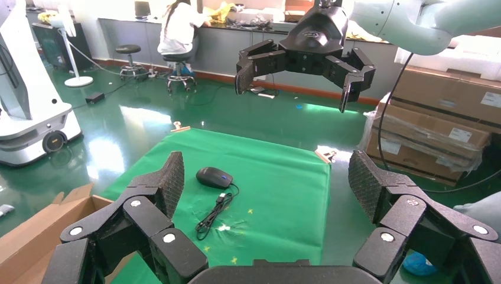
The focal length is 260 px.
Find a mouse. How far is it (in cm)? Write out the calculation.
Pixel: (213, 177)
Edges: (197, 172), (232, 182)
Size in pixels = √((232 - 197)² + (182 - 172)²) = 36 px
Physical size ≈ 10.8 cm
Depth = focal length · physical size / size in pixels = 260 · 10.8 / 36 = 78.0 cm
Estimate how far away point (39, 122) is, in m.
1.920
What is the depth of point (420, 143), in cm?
177.2
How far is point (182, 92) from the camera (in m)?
3.259
